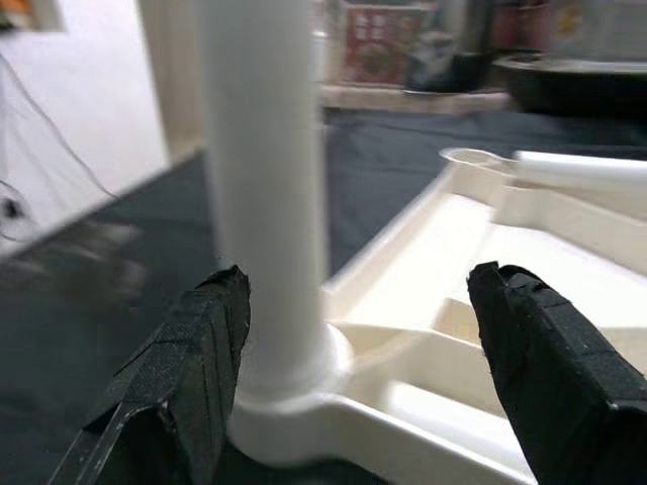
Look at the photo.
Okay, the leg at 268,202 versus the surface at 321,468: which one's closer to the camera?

The leg at 268,202.

